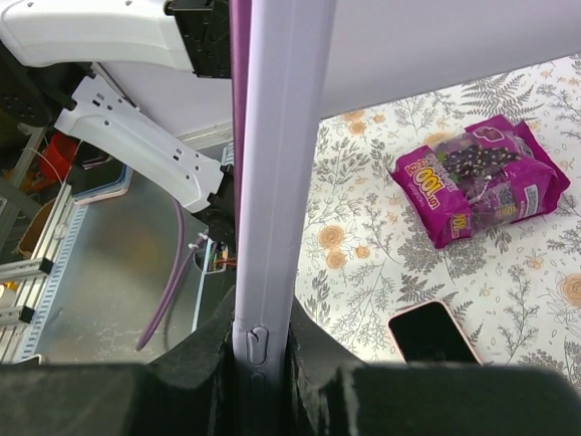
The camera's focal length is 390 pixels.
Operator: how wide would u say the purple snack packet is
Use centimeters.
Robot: 16.2
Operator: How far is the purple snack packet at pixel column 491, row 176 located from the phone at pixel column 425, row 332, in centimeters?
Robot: 19.6
